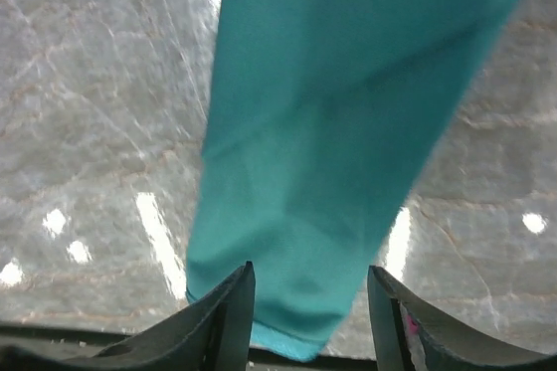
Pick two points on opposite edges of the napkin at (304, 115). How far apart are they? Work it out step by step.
Real size ≈ 9.0 cm
Endpoints: (213, 64), (415, 177)
Apparent size = sqrt((415 - 213)^2 + (177 - 64)^2) = 231 px
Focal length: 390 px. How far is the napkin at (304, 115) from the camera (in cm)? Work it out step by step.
Depth = focal length * real size / apparent size = 390 * 9.0 / 231 = 15.2 cm
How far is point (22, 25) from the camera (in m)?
0.140
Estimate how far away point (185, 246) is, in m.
0.210
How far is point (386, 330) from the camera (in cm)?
11.2
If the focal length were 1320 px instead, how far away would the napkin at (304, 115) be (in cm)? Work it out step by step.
Depth = focal length * real size / apparent size = 1320 * 9.0 / 231 = 51.4 cm
